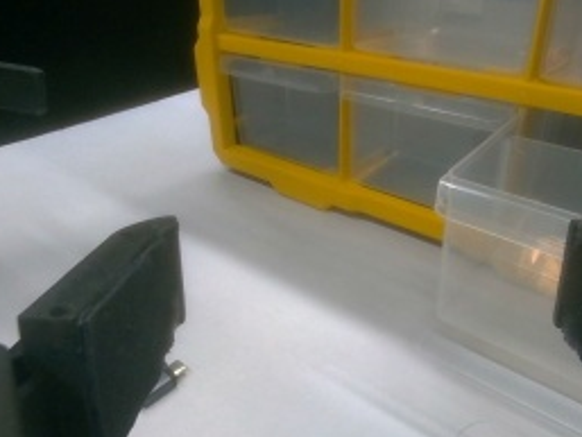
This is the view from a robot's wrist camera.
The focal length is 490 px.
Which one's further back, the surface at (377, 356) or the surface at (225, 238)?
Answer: the surface at (225, 238)
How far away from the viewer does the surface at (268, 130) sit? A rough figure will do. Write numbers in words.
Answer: four hundred eight millimetres
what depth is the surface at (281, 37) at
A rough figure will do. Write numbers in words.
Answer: three hundred fifty-seven millimetres
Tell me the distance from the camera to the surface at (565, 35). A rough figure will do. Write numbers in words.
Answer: two hundred thirty-four millimetres
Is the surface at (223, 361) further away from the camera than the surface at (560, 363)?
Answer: yep
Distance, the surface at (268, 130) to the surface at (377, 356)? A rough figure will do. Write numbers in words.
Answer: two hundred twenty-one millimetres
